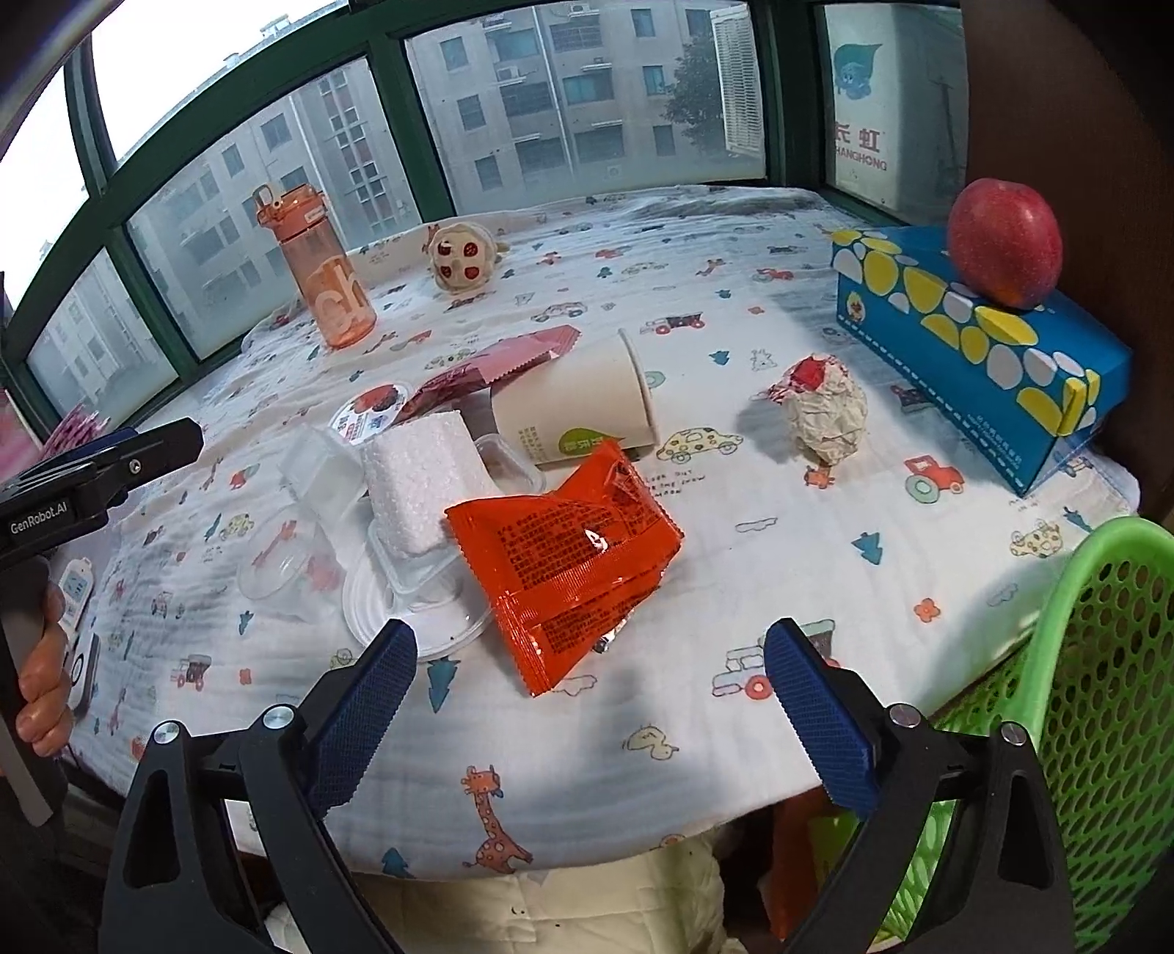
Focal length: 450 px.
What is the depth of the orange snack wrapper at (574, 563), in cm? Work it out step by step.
Actual size ≈ 8.6 cm
Edges: (490, 603), (670, 518)
Size in the image = sqrt((670 - 490)^2 + (603 - 518)^2) = 199 px
Distance = focal length * actual size / size in the image = 450 * 8.6 / 199 = 19.4 cm
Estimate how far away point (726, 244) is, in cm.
46.2
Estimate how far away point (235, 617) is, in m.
0.24
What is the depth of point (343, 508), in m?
0.29
